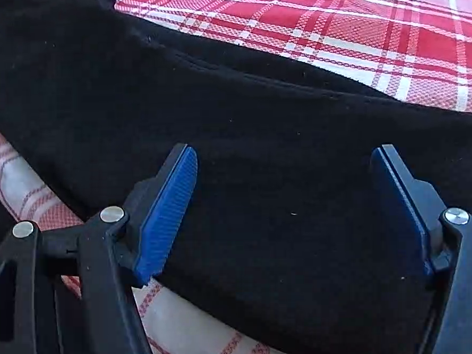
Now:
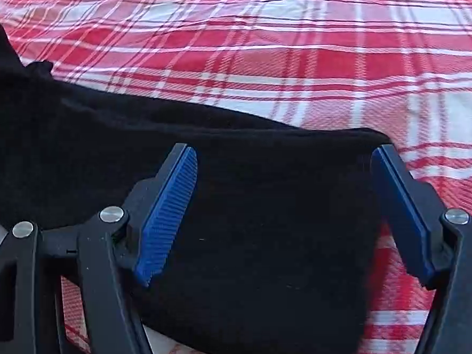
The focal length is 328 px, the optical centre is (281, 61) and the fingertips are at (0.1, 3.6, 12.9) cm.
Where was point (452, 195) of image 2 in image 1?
out of view
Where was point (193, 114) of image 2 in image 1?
[283, 70]
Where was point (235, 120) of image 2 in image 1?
[333, 83]
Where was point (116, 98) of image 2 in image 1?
[191, 40]
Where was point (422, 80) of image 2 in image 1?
out of view
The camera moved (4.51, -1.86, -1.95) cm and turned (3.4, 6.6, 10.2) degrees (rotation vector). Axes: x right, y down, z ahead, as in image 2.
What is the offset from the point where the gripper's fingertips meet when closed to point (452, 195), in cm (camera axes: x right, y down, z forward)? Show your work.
Same point in image 1: out of view, so can't triangulate
Estimated depth ≈ 14.6 cm
Right of the camera ≈ 9.0 cm
Down from the camera ≈ 7.1 cm
Offset = (right, down, depth) - fingertips = (9.0, 7.1, 14.6) - (0.1, 3.6, 12.9) = (8.9, 3.5, 1.7) cm
Between the fingers? no
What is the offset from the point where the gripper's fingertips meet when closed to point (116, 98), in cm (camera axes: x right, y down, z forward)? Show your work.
Same point in image 1: (191, 40)
Lens distortion: too large to triangulate
Estimated depth ≈ 24.6 cm
Right of the camera ≈ -13.7 cm
Down from the camera ≈ 3.1 cm
Offset = (right, down, depth) - fingertips = (-13.7, 3.1, 24.6) - (0.1, 3.6, 12.9) = (-13.8, -0.5, 11.7) cm
Between the fingers? no
